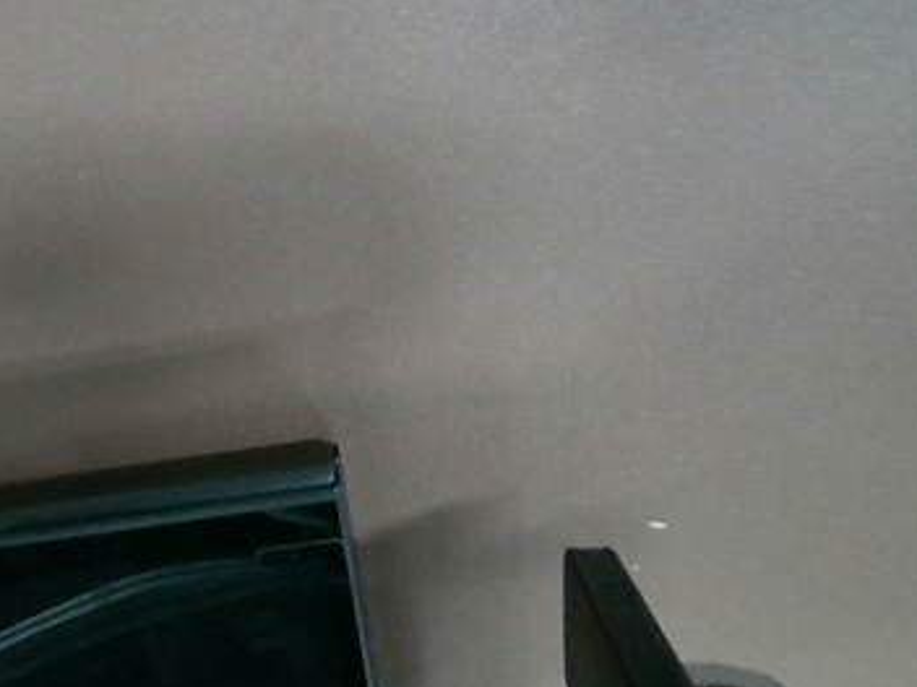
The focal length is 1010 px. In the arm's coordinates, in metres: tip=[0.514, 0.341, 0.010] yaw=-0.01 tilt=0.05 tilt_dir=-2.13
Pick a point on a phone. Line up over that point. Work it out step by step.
Phone: at (160, 654)
Spot straight below the gripper: (269, 561)
Gap right in the picture ≈ -0.019 m
Gap up in the picture ≈ -0.017 m
Picture right, in the arm's axes = (cos(yaw), sin(yaw)) = (cos(-0.01), sin(-0.01)) = (1.000, -0.010)
Picture up, in the arm's axes = (-sin(yaw), cos(yaw)) = (0.010, 1.000)
Move = gap right × picture right + gap up × picture up = -0.019 × (1.000, -0.010) + (-0.017) × (0.010, 1.000) = (-0.019, -0.017) m
Target = tip + move = (0.514, 0.341) + (-0.019, -0.017) = (0.495, 0.324) m
Length of the move = √((-0.019)² + (-0.017)²) = 0.025 m
Lined up already (within 0.02 m)? 0.025 ≥ 0.02, so no
